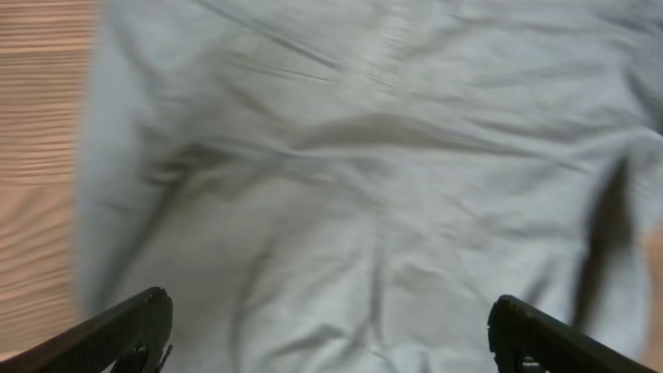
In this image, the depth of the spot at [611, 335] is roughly 0.369 metres.
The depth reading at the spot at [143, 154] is 0.248 metres.
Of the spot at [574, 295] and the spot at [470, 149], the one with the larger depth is the spot at [574, 295].
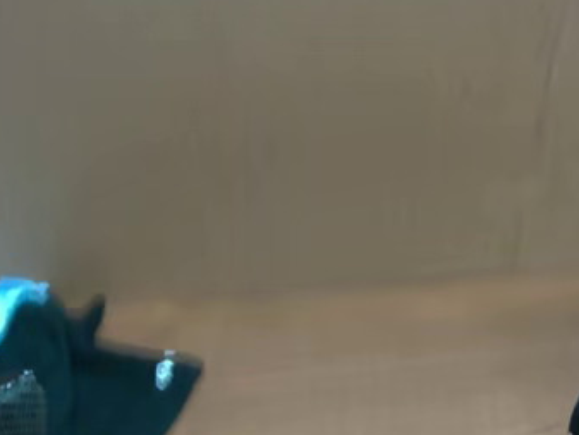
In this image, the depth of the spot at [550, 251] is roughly 0.711 metres.
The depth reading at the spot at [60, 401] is 0.489 metres.
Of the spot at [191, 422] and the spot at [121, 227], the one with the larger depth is the spot at [121, 227].
